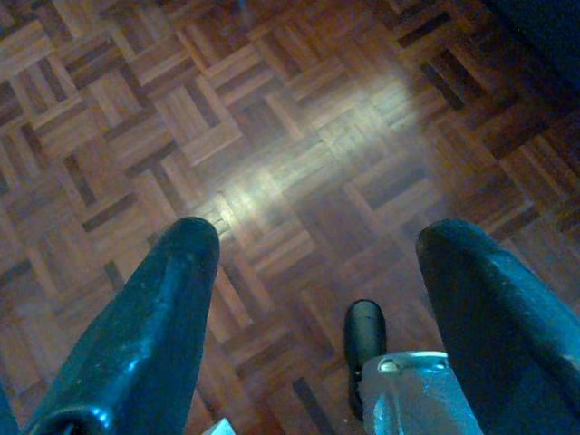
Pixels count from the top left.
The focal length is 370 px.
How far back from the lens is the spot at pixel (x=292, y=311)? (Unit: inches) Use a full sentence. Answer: From where the picture was taken, the spot at pixel (x=292, y=311) is about 26.7 inches away.
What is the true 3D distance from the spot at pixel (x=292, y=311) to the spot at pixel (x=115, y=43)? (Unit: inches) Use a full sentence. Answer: The Euclidean distance from the spot at pixel (x=292, y=311) to the spot at pixel (x=115, y=43) measures 27.6 inches.
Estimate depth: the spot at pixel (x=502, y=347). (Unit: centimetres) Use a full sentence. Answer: From the viewpoint of this photo, the spot at pixel (x=502, y=347) is 6.4 centimetres away.
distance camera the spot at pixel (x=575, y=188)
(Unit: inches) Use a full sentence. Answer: The distance from the camera to the spot at pixel (x=575, y=188) is 26.7 inches.
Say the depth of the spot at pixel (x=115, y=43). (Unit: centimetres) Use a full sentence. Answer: The distance from the camera to the spot at pixel (x=115, y=43) is 81.0 centimetres.
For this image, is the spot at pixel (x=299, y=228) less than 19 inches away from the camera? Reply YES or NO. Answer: NO.
